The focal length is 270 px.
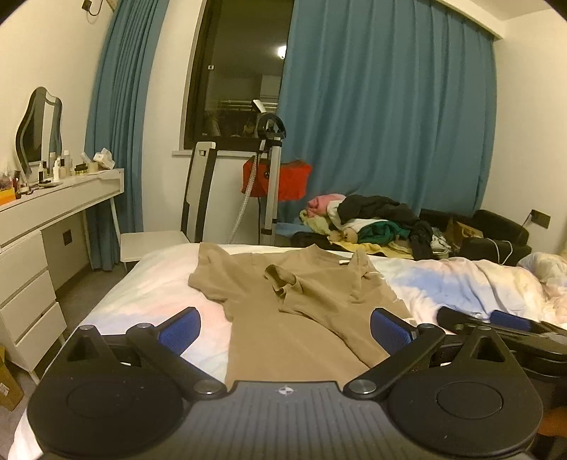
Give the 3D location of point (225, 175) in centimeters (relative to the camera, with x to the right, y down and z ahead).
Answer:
(-40.9, -47.4, 168.5)

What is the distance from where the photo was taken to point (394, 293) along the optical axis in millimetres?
566

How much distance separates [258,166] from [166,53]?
1.217 m

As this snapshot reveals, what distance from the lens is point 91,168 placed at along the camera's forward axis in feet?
4.102

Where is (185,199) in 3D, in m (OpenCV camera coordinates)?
(-0.598, -0.276, 1.452)

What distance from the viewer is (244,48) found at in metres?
1.485

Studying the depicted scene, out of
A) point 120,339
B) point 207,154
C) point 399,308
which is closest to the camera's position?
point 120,339

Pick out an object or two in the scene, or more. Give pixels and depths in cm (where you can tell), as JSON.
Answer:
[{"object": "bed", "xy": [478, 283], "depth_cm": 65.1}, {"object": "tan T-shirt", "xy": [304, 301], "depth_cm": 50.2}, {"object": "chair", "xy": [191, 212], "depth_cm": 133.9}, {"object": "tripod", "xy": [270, 176], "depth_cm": 114.6}, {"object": "white vanity desk", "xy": [53, 209]}]

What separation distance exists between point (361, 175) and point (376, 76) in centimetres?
72.3

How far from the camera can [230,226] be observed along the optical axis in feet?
5.871

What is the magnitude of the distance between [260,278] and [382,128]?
1.474 m

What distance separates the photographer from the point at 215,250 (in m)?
0.618

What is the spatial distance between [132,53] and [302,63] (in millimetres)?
1192

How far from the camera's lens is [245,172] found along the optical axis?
54.81 inches

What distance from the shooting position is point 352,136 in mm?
1571

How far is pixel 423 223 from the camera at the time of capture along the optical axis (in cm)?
139.2

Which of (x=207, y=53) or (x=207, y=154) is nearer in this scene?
(x=207, y=154)

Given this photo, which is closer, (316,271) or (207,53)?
(316,271)
